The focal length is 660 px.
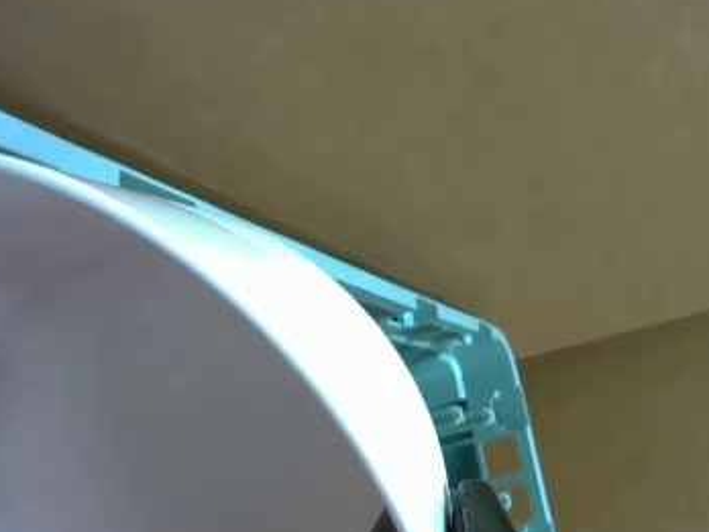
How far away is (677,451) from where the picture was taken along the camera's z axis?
0.604 metres

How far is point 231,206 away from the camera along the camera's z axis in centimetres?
31.8

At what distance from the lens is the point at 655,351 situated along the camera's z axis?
63.6 cm

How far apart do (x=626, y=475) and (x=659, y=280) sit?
25.0cm

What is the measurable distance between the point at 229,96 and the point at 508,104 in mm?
111

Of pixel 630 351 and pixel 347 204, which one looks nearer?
pixel 347 204

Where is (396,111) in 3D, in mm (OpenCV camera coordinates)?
(17, -62, 265)

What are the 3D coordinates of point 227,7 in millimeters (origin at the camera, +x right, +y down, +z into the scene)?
(-38, -80, 211)

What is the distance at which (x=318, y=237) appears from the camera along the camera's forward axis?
358 millimetres

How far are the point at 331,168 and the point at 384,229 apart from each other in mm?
67

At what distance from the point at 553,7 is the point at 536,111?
59mm

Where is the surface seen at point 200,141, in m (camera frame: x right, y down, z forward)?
(-0.060, -0.049, 0.272)

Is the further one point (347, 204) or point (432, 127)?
point (347, 204)

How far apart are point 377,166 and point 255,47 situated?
0.091 m

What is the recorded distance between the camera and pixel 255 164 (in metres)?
0.291

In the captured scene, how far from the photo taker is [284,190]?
0.312 m

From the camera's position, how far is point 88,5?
0.206 m

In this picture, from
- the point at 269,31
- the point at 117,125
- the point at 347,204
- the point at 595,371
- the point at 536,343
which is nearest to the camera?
the point at 269,31

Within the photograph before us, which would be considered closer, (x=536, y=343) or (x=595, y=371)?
(x=536, y=343)

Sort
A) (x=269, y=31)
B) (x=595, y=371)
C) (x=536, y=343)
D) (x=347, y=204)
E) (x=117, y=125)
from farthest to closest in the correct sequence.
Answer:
(x=595, y=371) > (x=536, y=343) > (x=347, y=204) > (x=117, y=125) > (x=269, y=31)

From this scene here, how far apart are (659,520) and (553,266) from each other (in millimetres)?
337

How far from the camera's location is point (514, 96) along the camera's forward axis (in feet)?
0.866

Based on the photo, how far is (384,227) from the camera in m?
0.357
